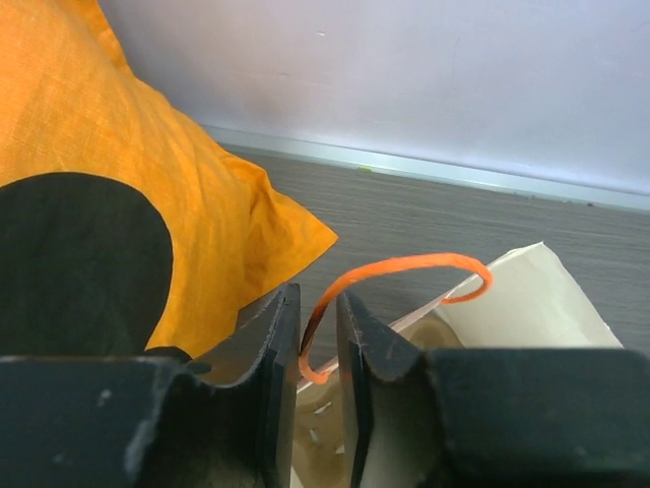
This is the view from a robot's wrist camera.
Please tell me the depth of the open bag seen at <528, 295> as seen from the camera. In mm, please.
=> 237 mm
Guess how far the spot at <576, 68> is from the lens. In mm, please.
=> 365 mm
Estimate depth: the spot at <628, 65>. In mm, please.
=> 354 mm
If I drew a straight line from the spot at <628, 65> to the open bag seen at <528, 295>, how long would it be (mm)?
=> 269 mm
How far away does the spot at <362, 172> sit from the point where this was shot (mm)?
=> 526 mm
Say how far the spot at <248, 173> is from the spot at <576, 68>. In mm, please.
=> 360 mm
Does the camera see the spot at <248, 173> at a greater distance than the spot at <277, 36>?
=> yep
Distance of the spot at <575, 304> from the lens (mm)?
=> 219 mm
